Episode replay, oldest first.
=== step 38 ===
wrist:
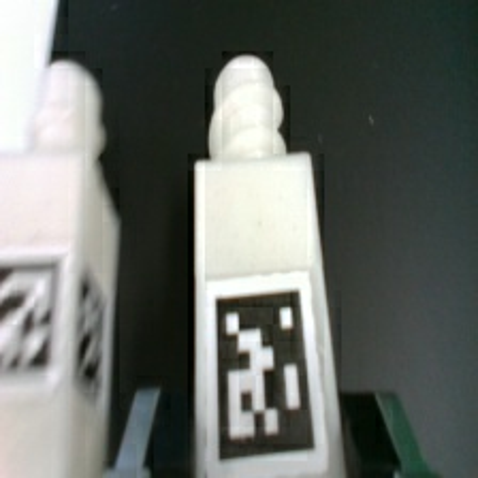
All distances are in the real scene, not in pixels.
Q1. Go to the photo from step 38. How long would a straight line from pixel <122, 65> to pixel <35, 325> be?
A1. 8.3cm

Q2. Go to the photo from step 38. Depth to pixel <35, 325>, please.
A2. 8.9cm

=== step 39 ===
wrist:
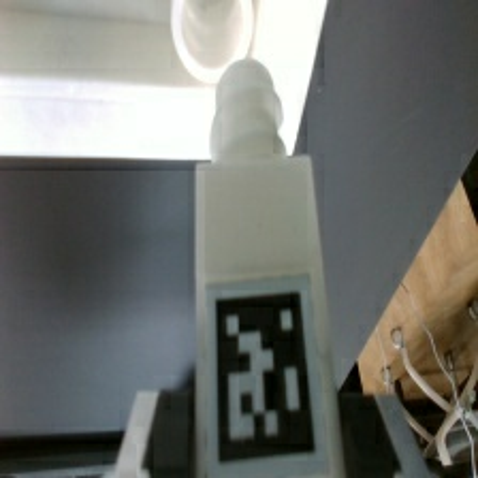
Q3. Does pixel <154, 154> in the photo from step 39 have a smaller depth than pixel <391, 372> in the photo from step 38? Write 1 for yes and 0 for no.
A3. 0

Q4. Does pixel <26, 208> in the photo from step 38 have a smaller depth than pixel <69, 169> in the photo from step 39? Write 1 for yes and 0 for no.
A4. 1

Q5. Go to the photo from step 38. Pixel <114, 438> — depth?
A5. 11.2cm

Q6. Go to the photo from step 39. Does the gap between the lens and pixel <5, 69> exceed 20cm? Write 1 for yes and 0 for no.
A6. 0

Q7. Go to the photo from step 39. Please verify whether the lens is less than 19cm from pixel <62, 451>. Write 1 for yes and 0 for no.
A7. 0

